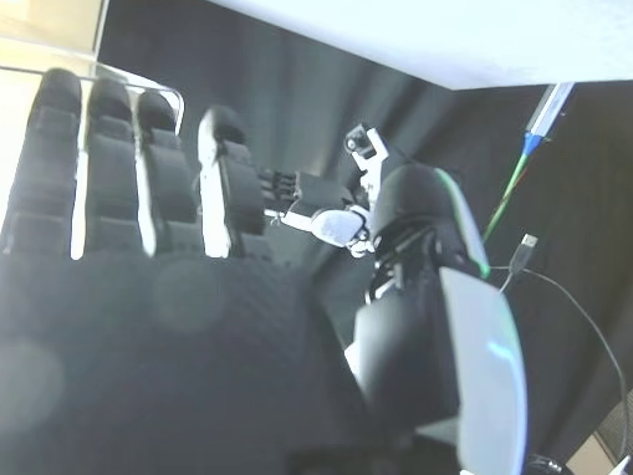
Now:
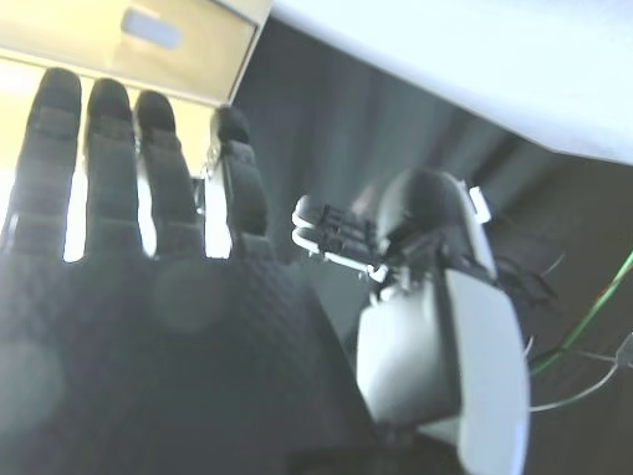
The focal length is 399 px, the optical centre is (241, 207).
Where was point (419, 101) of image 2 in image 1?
[327, 58]
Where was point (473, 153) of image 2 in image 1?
[382, 102]
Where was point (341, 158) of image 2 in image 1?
[263, 123]
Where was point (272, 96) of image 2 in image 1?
[188, 71]
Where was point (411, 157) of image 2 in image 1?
[327, 113]
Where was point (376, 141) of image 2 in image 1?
[292, 102]
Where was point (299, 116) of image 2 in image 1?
[217, 87]
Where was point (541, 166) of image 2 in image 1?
[445, 105]
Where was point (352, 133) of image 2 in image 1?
[270, 98]
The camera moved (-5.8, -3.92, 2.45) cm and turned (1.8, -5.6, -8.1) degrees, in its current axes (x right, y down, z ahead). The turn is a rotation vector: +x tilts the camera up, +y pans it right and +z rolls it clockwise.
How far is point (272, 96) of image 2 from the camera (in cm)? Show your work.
Same point in image 1: (188, 71)
Lens distortion: small
With the camera's turn undone = (188, 71) rotated by (-1.8, 5.6, 8.1) degrees = (246, 82)
Shift in x = 246 − 272 = -26 px
Pixels from centre = 246 − 241 = 5 px
Depth = (focal length × move right − pixels from centre × move ahead) ÷ shift = (399 × (-5.8) − 5 × 2.45) ÷ (-26) = (-2314.2 − 12.25) ÷ (-26) = -2326.45 ÷ (-26) = 89.5 cm
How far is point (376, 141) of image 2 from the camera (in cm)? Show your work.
Same point in image 1: (292, 102)
Lens distortion: small
With the camera's turn undone = (292, 102) rotated by (-1.8, 5.6, 8.1) degrees = (345, 124)
Shift in x = 345 − 376 = -31 px
Pixels from centre = 345 − 241 = 104 px
Depth = (focal length × move right − pixels from centre × move ahead) ÷ shift = (399 × (-5.8) − 104 × 2.45) ÷ (-31) = (-2314.2 − 254.8) ÷ (-31) = -2569 ÷ (-31) = 82.9 cm
